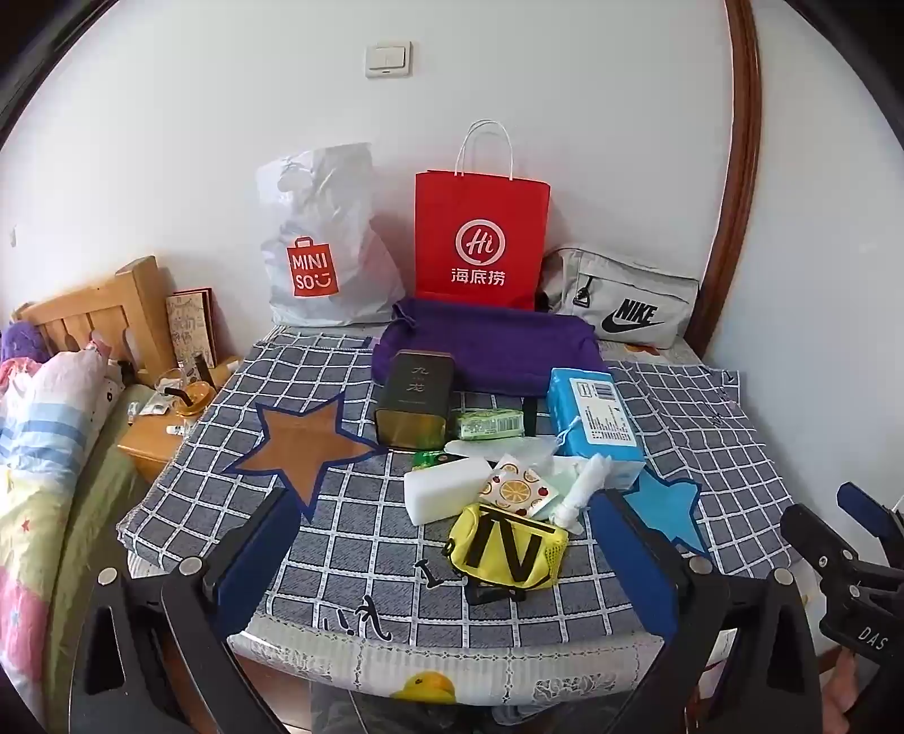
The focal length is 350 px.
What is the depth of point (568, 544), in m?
0.310
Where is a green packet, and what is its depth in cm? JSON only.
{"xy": [487, 424], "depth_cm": 38.3}
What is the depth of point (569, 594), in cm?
26.8
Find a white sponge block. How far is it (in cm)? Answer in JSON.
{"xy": [438, 493], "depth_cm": 29.9}
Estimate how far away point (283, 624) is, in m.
0.227
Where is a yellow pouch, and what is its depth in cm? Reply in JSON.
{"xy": [494, 546], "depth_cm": 29.1}
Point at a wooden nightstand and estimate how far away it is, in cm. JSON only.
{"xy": [148, 439], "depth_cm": 56.6}
